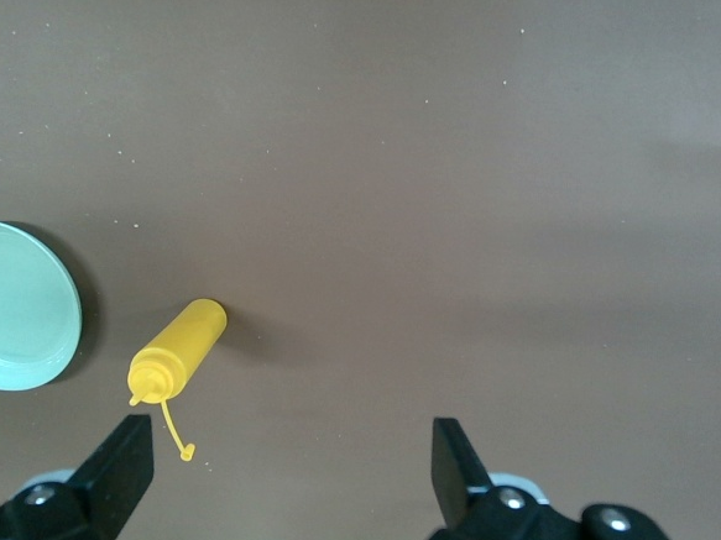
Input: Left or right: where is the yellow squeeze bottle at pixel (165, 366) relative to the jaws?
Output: In the photo, the yellow squeeze bottle at pixel (165, 366) is found to the left of the gripper.
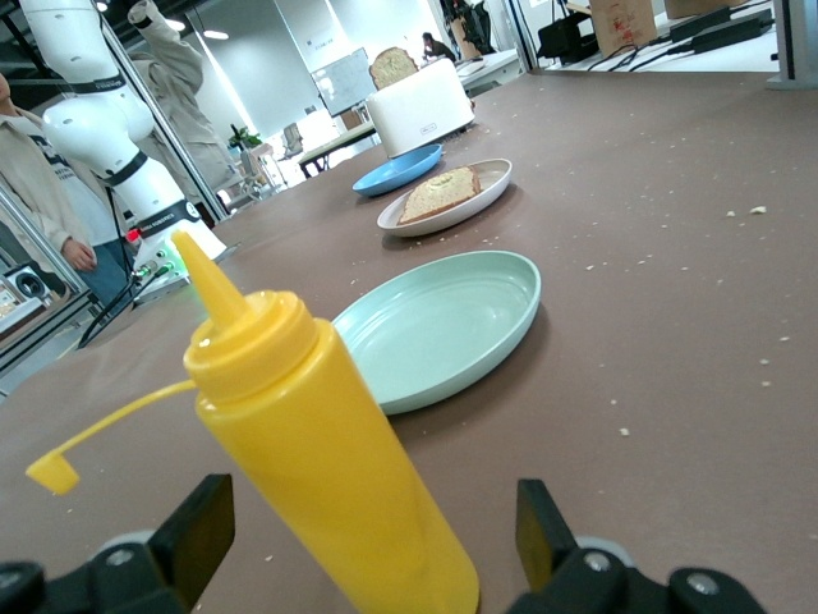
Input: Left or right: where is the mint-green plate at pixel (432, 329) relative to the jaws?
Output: In the photo, the mint-green plate at pixel (432, 329) is found to the right of the gripper.
